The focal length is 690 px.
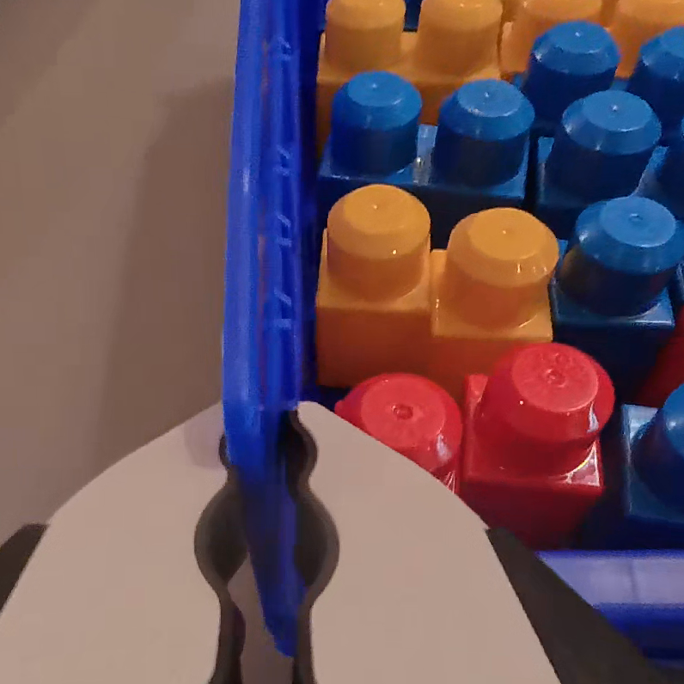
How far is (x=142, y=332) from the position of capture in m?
0.238

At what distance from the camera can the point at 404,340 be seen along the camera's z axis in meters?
0.189

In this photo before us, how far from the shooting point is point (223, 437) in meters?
0.111

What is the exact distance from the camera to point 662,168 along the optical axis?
0.224m

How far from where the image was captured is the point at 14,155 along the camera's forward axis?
0.983ft

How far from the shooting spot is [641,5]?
261 millimetres

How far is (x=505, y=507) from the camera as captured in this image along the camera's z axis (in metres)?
0.164
